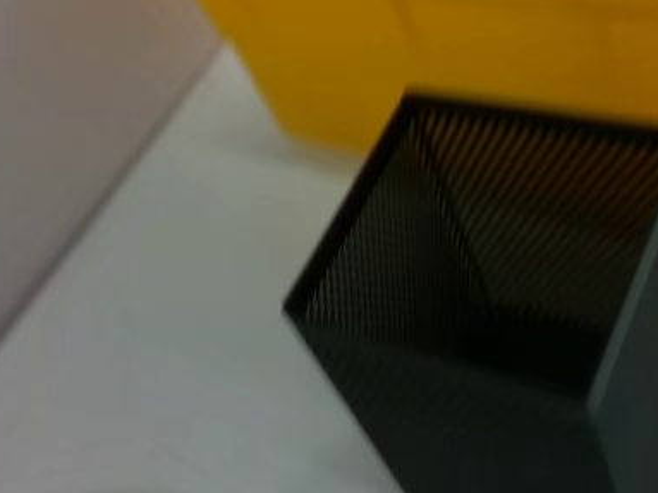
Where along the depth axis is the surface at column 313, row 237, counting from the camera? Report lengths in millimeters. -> 391 millimeters
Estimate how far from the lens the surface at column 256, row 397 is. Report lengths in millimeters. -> 355 millimeters
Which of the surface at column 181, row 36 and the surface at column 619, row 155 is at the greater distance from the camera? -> the surface at column 181, row 36
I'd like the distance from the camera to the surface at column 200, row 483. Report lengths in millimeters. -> 342 millimeters
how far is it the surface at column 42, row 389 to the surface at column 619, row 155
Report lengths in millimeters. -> 235 millimeters
